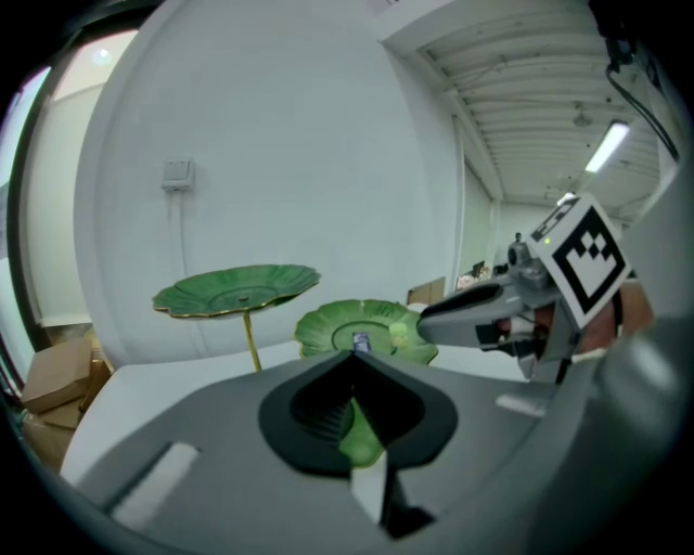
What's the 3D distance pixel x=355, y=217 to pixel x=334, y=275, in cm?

25 cm

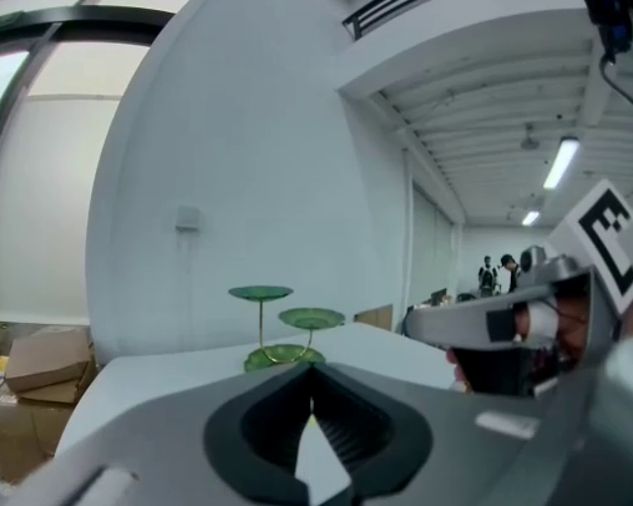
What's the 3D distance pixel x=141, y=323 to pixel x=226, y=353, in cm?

34 cm

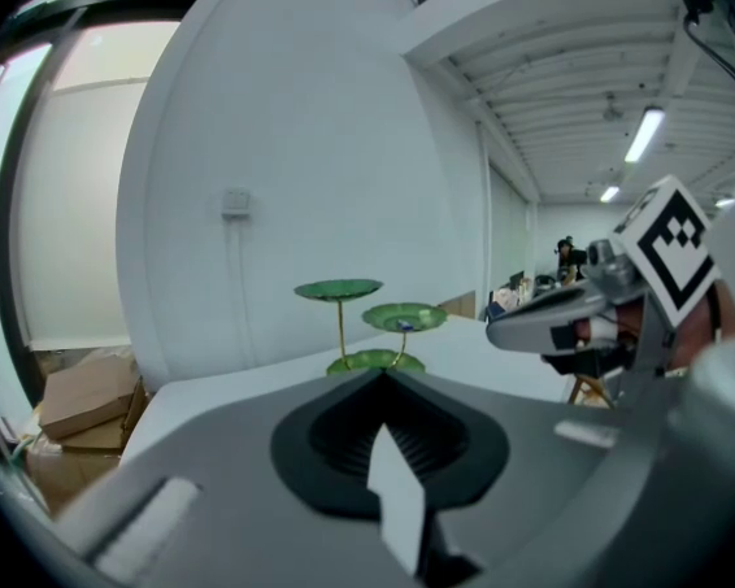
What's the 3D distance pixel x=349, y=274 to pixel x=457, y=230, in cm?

97 cm

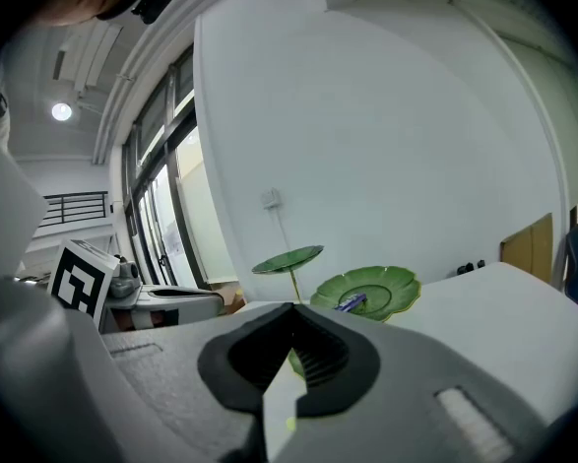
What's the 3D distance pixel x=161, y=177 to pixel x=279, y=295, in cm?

214 cm

